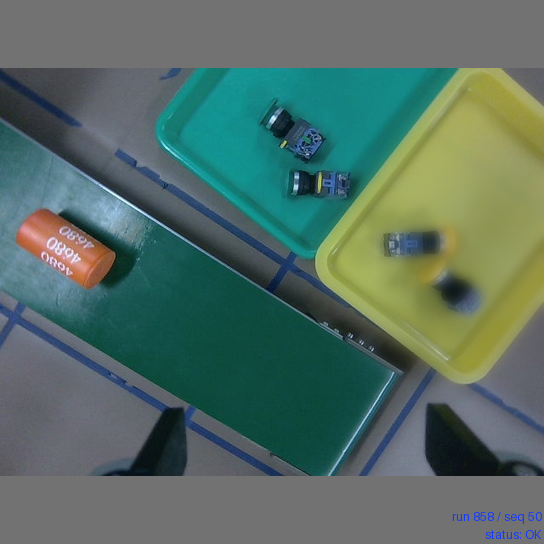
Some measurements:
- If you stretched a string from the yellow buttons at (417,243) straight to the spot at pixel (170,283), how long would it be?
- about 28.6 cm
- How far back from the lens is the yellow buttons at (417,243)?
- about 46.7 cm
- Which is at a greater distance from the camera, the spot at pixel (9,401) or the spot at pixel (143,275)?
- the spot at pixel (9,401)
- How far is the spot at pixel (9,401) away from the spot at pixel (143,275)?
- about 25.8 cm
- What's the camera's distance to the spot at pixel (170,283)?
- about 42.3 cm
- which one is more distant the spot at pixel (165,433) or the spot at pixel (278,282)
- the spot at pixel (278,282)
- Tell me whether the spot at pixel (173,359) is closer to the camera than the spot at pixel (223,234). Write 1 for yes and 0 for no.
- 1
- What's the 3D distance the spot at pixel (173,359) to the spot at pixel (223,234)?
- about 16.1 cm
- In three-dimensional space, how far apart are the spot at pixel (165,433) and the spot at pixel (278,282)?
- about 37.9 cm
